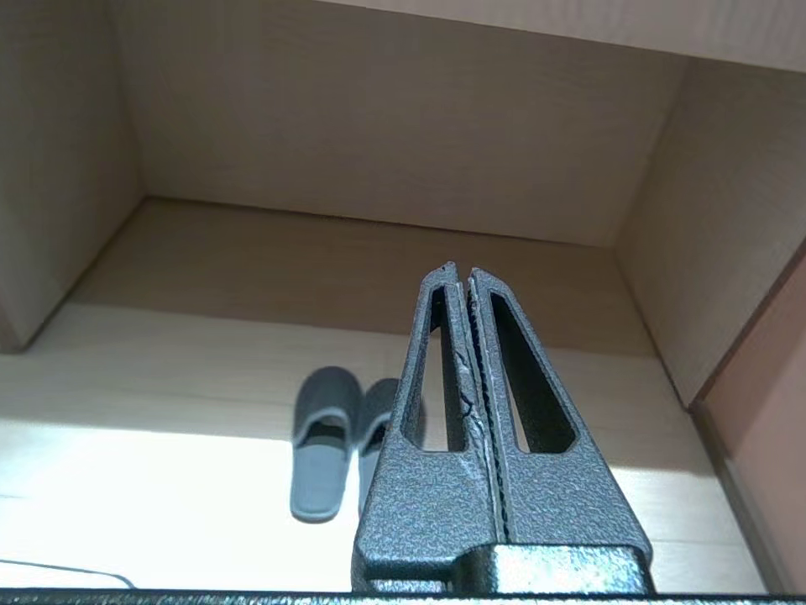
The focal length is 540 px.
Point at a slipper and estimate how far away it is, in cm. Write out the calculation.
Position in the image: (328, 400)
Endpoints: (306, 522), (335, 367)
Size in pixels = sqrt((335 - 306)^2 + (522 - 367)^2) = 158 px
Actual size: about 25.4 cm
Depth = focal length * actual size / size in pixels = 540 * 25.4 / 158 = 86.8 cm
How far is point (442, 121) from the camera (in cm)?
117.9
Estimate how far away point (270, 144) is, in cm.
121.2
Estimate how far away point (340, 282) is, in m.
1.145
